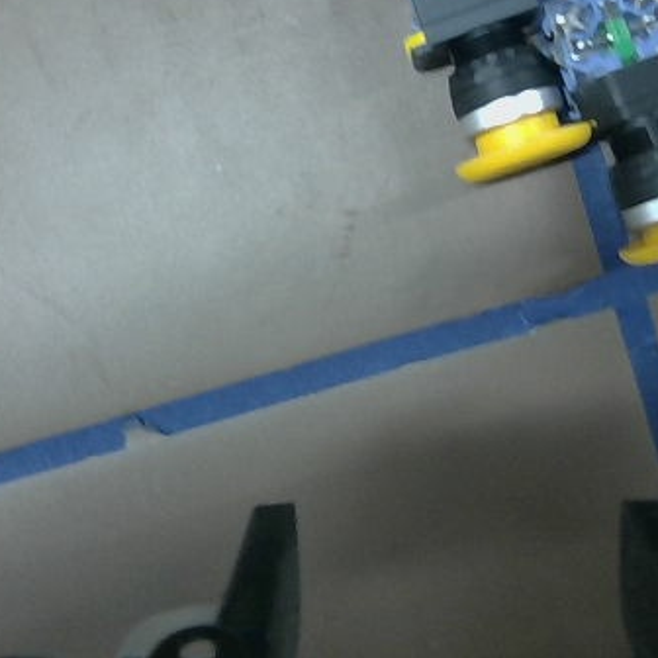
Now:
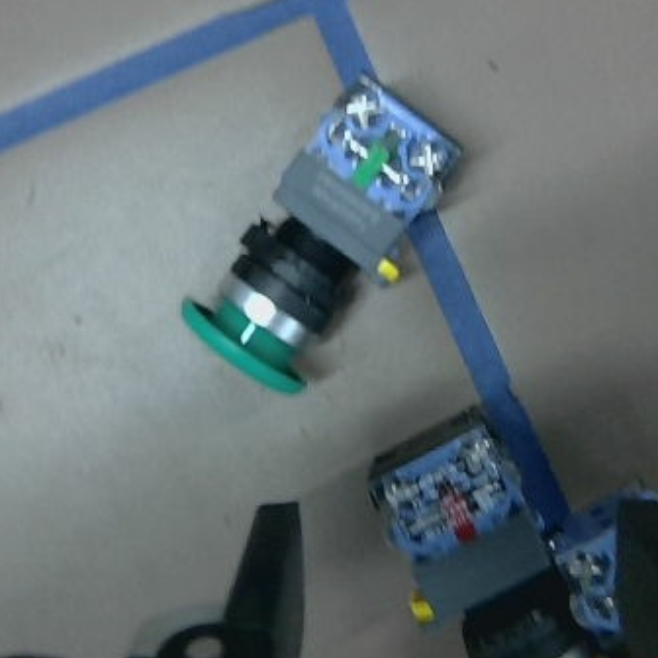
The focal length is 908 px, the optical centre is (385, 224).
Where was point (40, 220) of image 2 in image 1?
out of view
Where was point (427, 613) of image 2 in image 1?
[420, 41]
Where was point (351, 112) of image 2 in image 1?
out of view
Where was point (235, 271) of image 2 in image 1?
out of view
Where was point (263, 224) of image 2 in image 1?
out of view
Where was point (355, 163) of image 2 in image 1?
out of view
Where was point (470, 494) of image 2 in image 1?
out of view
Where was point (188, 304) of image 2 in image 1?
out of view
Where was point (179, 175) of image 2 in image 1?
out of view
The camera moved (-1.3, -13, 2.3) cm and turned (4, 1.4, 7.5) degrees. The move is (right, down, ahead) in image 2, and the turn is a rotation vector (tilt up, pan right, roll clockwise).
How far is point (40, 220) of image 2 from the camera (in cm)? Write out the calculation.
In image 1: out of view, so can't triangulate
Depth ~ 25.7 cm
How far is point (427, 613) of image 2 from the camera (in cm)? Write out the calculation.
In image 1: (420, 41)
Lens distortion: small
With the camera's turn undone = (420, 41) rotated by (-4, -1.4, -7.5) degrees = (378, 105)
Parallax in y = 105 - 613 = -508 px
Pixels from centre = 105 - 224 = -119 px
Depth = (focal length * move down - pixels from centre * move ahead) / parallax = (908 * (-13) - (-119) * 2.3) / (-508) = (-11804 - (-273.7)) / (-508) = -11530.3 / (-508) = 22.7 cm
